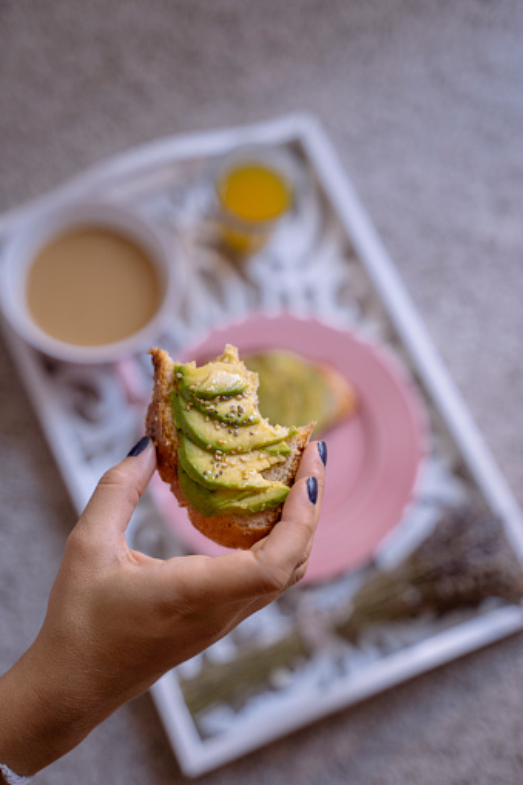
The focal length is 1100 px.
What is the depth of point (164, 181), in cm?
79.2
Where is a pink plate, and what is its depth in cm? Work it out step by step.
Position in the image: (352, 444)
Opposite edges: (303, 321), (371, 559)
Apparent span = sqrt((371 - 303)^2 + (559 - 321)^2) = 248 px
Physical span ≈ 16.4 cm
Depth = focal length * physical span / apparent span = 1100 * 16.4 / 248 = 72.7 cm
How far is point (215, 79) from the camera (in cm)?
86.5
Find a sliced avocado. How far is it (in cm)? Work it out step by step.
Position in the image: (222, 435)
Opposite edges: (175, 418), (284, 438)
Apparent span = sqrt((284 - 175)^2 + (438 - 418)^2) = 111 px
Physical span ≈ 5.3 cm
Depth = focal length * physical span / apparent span = 1100 * 5.3 / 111 = 52.5 cm
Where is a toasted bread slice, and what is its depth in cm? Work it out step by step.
Position in the image: (168, 466)
Opposite edges: (150, 350), (267, 532)
Apparent span = sqrt((267 - 150)^2 + (532 - 350)^2) = 216 px
Physical span ≈ 10.6 cm
Depth = focal length * physical span / apparent span = 1100 * 10.6 / 216 = 54.0 cm
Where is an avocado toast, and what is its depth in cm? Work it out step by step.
Position in the image: (221, 448)
Opposite edges: (161, 349), (261, 537)
Apparent span = sqrt((261 - 161)^2 + (537 - 349)^2) = 213 px
Physical span ≈ 10.2 cm
Depth = focal length * physical span / apparent span = 1100 * 10.2 / 213 = 52.7 cm
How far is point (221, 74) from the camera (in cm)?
86.7
